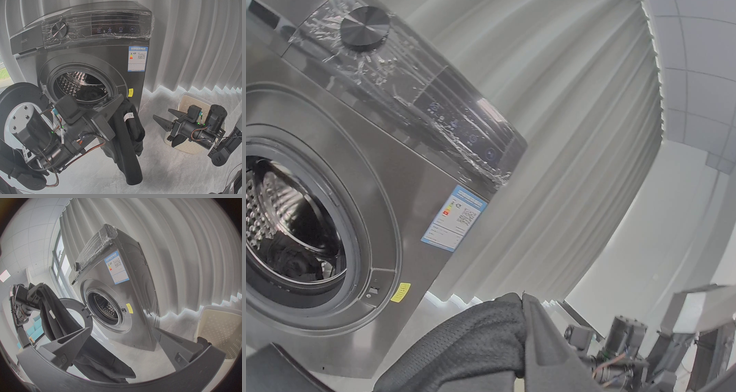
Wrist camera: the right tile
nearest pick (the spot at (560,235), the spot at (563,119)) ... The spot at (563,119)
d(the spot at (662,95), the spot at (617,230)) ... 1.855 meters
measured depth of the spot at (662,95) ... 1.392 meters
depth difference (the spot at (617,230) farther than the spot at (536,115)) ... 1.196 meters
